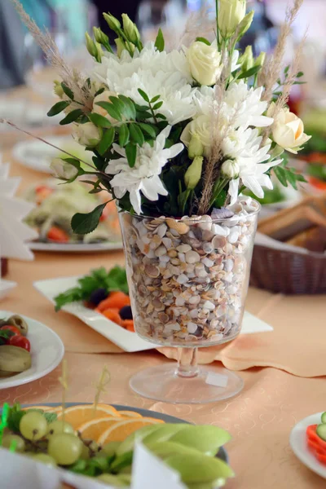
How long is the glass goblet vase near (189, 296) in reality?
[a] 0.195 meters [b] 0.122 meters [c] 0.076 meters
[a] 0.195 meters
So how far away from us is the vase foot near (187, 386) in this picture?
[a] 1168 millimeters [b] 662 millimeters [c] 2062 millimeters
[a] 1168 millimeters
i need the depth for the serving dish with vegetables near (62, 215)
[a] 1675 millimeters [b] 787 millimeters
[a] 1675 millimeters
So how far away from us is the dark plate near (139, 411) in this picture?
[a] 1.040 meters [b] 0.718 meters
[a] 1.040 meters
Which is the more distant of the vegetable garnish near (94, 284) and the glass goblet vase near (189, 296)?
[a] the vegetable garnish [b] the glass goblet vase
[a] the vegetable garnish
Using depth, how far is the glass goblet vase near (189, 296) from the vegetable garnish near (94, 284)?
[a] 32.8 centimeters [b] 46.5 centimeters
[a] 32.8 centimeters
